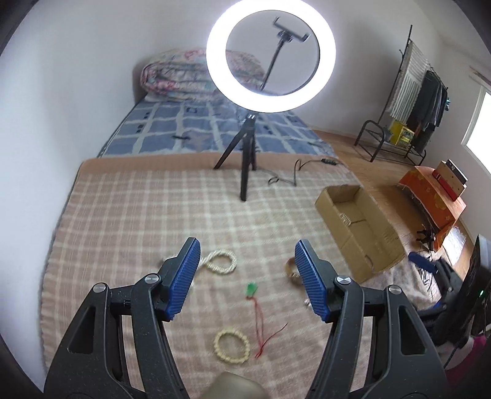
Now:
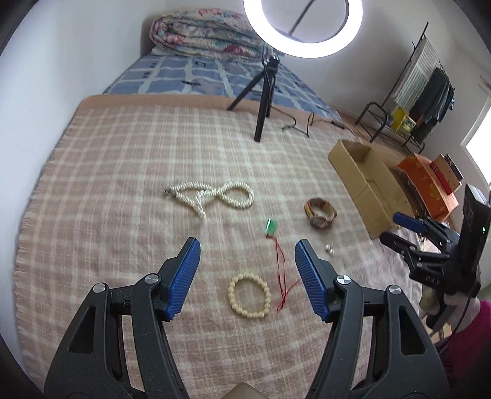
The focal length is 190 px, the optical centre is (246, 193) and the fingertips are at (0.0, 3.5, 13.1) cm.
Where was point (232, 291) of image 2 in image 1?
[217, 343]
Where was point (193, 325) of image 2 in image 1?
[187, 367]
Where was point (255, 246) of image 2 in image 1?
[236, 307]
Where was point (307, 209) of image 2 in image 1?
[288, 268]
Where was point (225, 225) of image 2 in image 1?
[211, 289]
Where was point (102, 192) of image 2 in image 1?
[107, 262]
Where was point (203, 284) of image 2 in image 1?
[193, 338]
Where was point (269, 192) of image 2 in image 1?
[251, 256]
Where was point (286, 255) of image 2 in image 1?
[264, 313]
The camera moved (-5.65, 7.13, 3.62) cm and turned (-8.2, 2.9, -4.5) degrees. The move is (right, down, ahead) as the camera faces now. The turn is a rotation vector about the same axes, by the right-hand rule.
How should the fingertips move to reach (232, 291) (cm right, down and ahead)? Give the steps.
Same point in image 1: (217, 343)
Lens distortion: too large to triangulate
Depth ≈ 21.3 cm
Right of the camera ≈ -1.7 cm
Down from the camera ≈ 12.2 cm
From the fingertips = (right, down, depth) - fingertips = (-1.7, 12.2, 21.3) - (0.0, 3.5, 13.1) = (-1.7, 8.7, 8.2) cm
Between the fingers? no
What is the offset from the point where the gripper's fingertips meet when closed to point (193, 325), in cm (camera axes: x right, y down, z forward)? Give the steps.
Same point in image 1: (187, 367)
Lens distortion: too large to triangulate
Depth ≈ 17.6 cm
Right of the camera ≈ -6.1 cm
Down from the camera ≈ 15.4 cm
From the fingertips = (right, down, depth) - fingertips = (-6.1, 15.4, 17.6) - (0.0, 3.5, 13.1) = (-6.1, 11.9, 4.5) cm
Between the fingers? no
